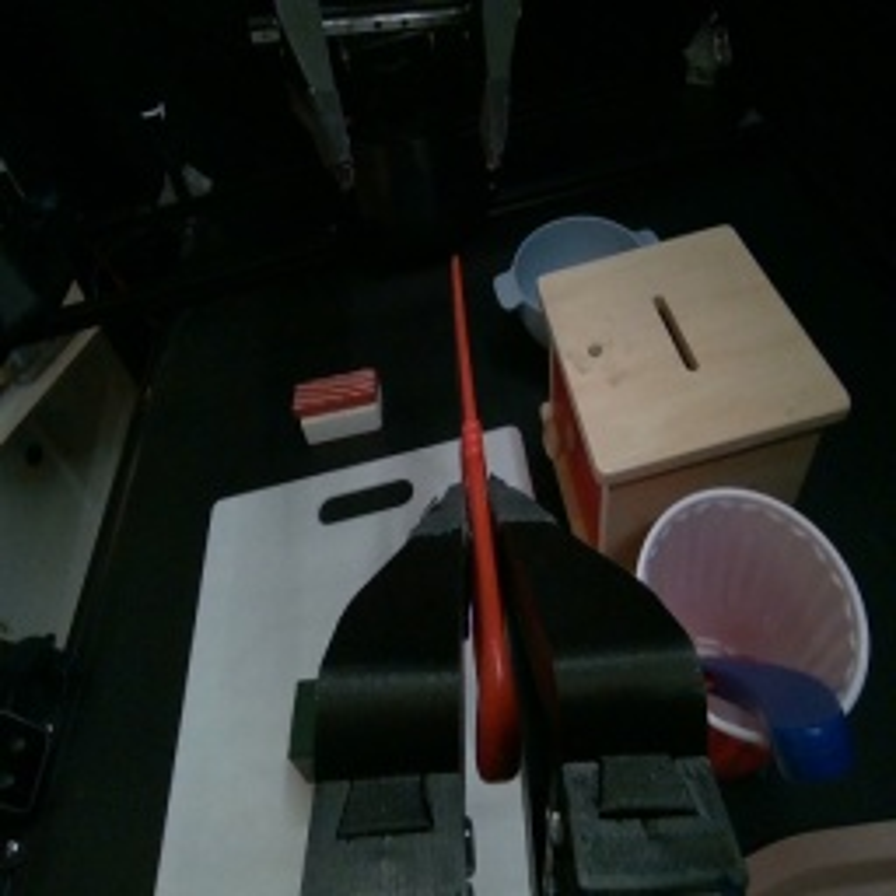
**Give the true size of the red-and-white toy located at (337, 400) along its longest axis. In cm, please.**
7.4 cm

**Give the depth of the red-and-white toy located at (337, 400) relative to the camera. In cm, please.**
48.2 cm

